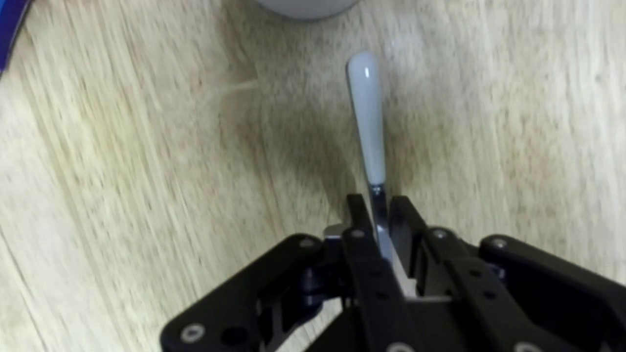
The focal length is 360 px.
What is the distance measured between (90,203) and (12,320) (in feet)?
0.275

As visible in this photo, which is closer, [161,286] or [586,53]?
[586,53]

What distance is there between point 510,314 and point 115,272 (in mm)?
182

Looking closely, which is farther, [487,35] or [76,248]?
[76,248]

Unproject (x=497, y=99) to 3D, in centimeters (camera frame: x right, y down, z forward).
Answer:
(8.3, -3.6, 16.4)

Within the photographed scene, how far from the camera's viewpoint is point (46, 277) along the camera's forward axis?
0.619 ft

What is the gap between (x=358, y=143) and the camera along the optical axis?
0.558ft

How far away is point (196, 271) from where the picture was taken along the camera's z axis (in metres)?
0.185

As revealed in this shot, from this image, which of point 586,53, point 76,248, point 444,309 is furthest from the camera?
point 76,248

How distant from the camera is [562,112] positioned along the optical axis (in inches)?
6.46

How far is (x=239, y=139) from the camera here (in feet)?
0.563

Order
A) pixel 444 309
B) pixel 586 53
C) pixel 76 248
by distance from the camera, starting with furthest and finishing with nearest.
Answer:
pixel 76 248
pixel 586 53
pixel 444 309

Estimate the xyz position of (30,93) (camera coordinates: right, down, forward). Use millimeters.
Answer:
(-135, -40, 171)

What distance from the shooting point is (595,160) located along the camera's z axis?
16.8 centimetres

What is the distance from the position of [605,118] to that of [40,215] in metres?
0.276

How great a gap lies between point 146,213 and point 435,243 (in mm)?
138

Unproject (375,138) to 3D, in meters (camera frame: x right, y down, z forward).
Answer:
(0.028, -0.018, 0.164)

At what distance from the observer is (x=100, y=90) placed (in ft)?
0.555

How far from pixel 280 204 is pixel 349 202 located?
0.119 feet

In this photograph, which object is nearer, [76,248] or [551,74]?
[551,74]

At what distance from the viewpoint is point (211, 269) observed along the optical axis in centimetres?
18.5

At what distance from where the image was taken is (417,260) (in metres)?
0.133

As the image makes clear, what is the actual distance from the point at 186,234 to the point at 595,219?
200 millimetres
